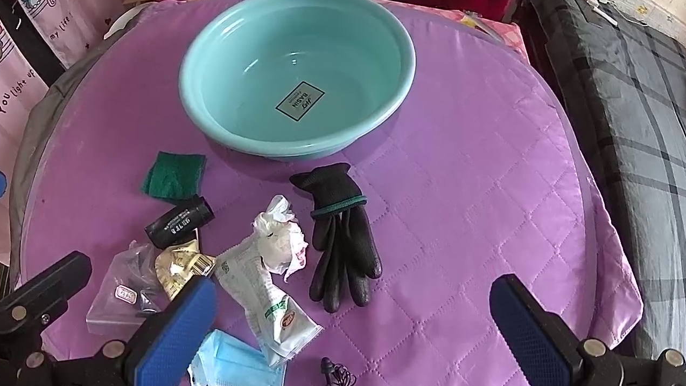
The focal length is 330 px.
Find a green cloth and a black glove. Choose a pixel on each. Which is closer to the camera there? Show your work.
Green cloth: at (172, 178), depth ≈ 36.6 cm
Black glove: at (342, 232), depth ≈ 32.6 cm
Compare the depths: 32.6 < 36.6
Answer: black glove
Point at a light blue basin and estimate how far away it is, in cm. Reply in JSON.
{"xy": [295, 74], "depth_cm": 44.9}
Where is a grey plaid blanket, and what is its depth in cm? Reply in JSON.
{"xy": [630, 83], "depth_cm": 82.9}
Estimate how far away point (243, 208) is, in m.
0.37
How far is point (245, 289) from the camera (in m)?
0.31
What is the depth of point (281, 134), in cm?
40.7
